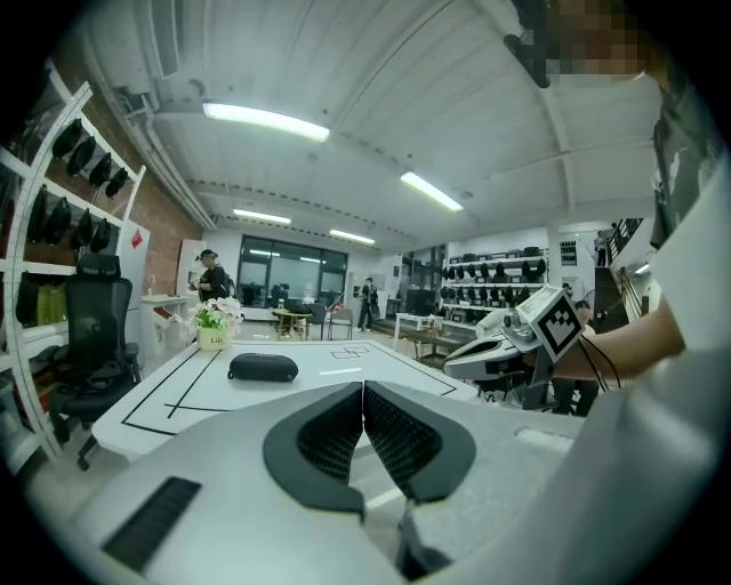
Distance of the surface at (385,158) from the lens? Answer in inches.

76.4 inches.

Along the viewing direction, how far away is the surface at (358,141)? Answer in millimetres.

1693 millimetres.

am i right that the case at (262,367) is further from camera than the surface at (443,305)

No.

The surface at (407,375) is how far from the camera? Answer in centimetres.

49.9 centimetres.

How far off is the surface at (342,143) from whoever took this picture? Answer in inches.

65.1 inches.

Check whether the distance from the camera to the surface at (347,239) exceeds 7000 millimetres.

No.

